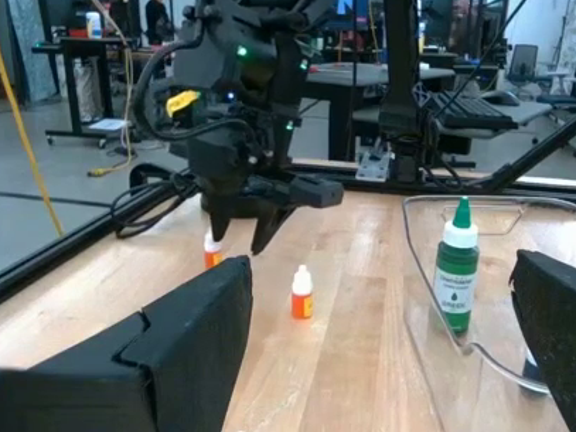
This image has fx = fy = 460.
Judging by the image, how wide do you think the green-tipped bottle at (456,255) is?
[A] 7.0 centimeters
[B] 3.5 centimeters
B
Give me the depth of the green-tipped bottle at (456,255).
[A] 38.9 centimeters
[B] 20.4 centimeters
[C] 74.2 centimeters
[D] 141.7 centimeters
A
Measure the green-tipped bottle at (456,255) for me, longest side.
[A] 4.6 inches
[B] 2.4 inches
A
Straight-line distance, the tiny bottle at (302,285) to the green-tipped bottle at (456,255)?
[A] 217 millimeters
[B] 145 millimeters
B
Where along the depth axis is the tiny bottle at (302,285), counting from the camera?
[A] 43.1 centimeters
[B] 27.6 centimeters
A
